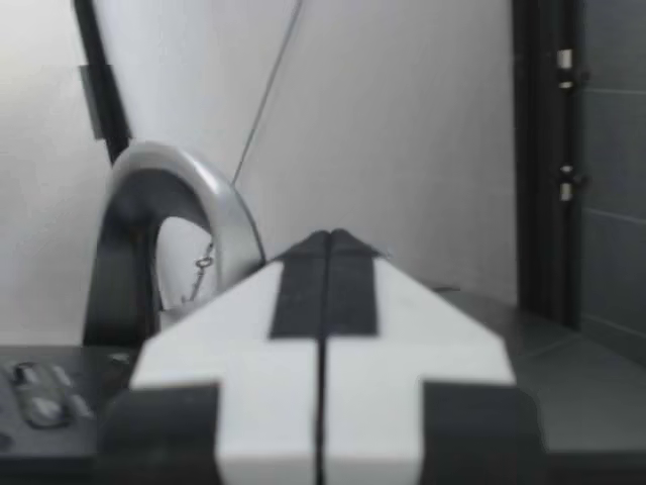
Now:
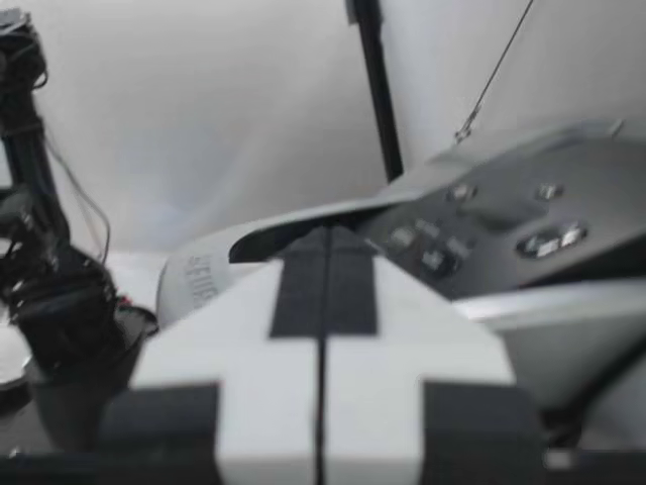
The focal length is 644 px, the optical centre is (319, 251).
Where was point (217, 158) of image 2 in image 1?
out of view
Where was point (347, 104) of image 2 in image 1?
[95, 226]
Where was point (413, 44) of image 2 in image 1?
hidden
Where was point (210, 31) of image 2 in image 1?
out of view
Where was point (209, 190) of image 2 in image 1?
out of view
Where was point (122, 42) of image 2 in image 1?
out of view
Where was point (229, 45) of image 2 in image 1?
out of view
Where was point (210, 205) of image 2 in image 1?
out of view
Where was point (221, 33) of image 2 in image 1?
out of view
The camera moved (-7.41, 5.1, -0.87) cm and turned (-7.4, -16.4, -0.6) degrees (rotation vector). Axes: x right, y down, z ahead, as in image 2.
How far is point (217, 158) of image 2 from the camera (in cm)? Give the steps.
In image 1: out of view, so can't triangulate
Depth by eye: about 85.9 cm
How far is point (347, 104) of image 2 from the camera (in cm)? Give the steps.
In image 1: (95, 226)
Lens distortion: small
With the camera's turn undone = (95, 226) rotated by (7.4, 16.4, 0.6) degrees = (287, 144)
Disparity in x = 287 - 347 = -60 px
Pixels from centre = 287 - 319 = -32 px
Depth = (focal length * move right - pixels from centre * move ahead) / disparity = (644 * (-7.41) - (-32) * (-0.87)) / (-60) = (-4772.04 - 27.84) / (-60) = -4799.88 / (-60) = 80.0 cm
